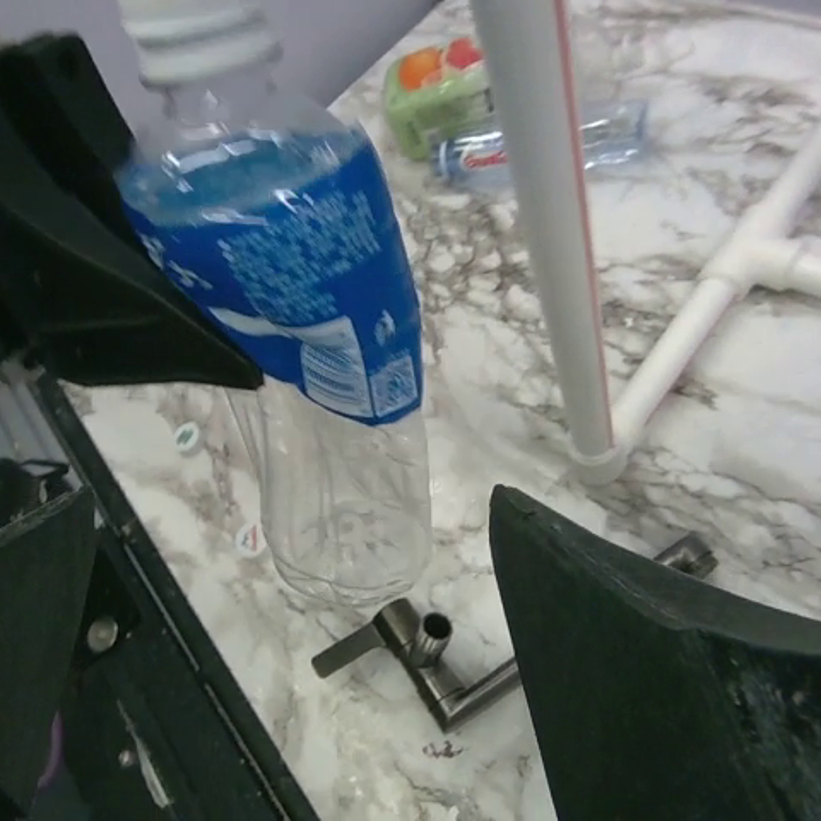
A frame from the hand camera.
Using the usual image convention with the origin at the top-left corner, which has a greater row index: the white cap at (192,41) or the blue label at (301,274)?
The blue label.
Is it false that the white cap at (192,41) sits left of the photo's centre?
No.
